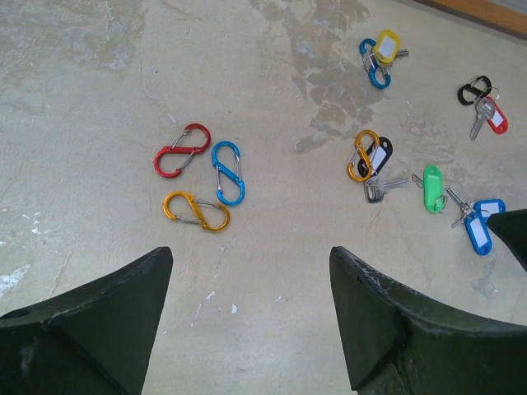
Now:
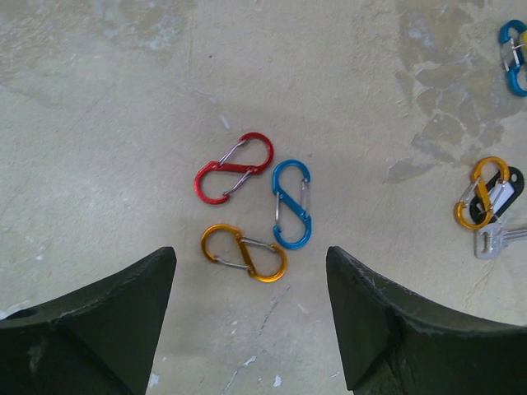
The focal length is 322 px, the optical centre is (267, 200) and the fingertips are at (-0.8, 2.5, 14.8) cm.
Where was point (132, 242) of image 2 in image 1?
[109, 212]
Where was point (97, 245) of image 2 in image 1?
[81, 216]
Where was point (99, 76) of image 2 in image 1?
[72, 90]
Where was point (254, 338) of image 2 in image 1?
[212, 277]
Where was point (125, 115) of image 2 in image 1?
[95, 117]
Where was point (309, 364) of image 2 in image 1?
[256, 293]
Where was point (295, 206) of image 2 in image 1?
[231, 175]
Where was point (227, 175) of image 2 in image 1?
[178, 156]
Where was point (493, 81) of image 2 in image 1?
[361, 79]
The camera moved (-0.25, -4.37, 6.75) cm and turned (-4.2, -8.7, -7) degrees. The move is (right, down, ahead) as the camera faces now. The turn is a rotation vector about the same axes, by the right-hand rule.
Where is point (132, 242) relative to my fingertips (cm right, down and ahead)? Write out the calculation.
In image 1: (109, 212)
Lens distortion: small
Corrected for the turn = (109, 212) rotated by (4.2, 8.7, 7) degrees = (167, 173)
Parallax in y = 173 − 242 = -69 px
Pixels from centre = 173 − 200 = -27 px
Depth = (focal length × move down − pixels from centre × move ahead) / parallax = (322 × (-4.37) − (-27) × 6.75) / (-69) = (-1407.14 − (-182.25)) / (-69) = -1224.89 / (-69) = 17.8 cm
Right of the camera = (x − centre x) × depth / focal length = (132 − 267) × 17.8 / 322 = -7.5 cm
Down from the camera = (y − centre y) × depth / focal length = (242 − 200) × 17.8 / 322 = 2.3 cm
Offset = (right, down, depth) − fingertips = (-7.5, 2.3, 17.8) − (-0.8, 2.5, 14.8) = (-6.7, -0.2, 3.0) cm
Is that point where the fingertips would close? no
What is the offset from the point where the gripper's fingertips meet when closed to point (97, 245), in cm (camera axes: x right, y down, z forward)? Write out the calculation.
In image 1: (81, 216)
Lens distortion: small
Corrected for the turn = (81, 216) rotated by (4.2, 8.7, 7) degrees = (142, 174)
Parallax in y = 174 − 245 = -71 px
Pixels from centre = 174 − 200 = -26 px
Depth = (focal length × move down − pixels from centre × move ahead) / parallax = (322 × (-4.37) − (-26) × 6.75) / (-71) = (-1407.14 − (-175.5)) / (-71) = -1231.64 / (-71) = 17.3 cm
Right of the camera ≈ -9.3 cm
Down from the camera ≈ 2.5 cm
Offset = (right, down, depth) − fingertips = (-9.3, 2.5, 17.3) − (-0.8, 2.5, 14.8) = (-8.5, 0.0, 2.5) cm
Is that point where the fingertips would close? no
